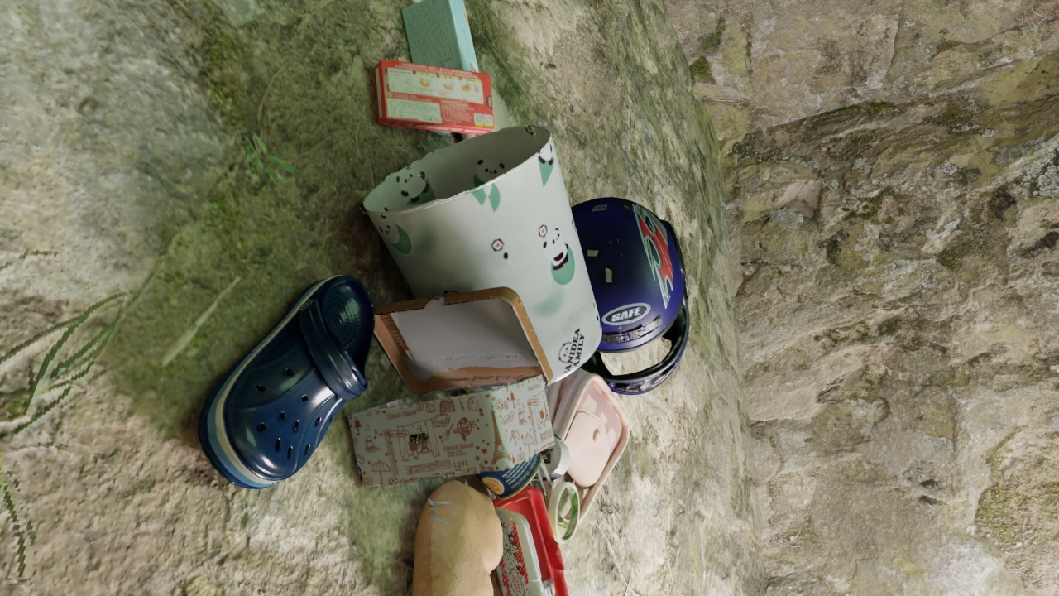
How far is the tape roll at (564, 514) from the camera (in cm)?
109.6
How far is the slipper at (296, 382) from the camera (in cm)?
67.2
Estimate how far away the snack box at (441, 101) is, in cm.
95.3
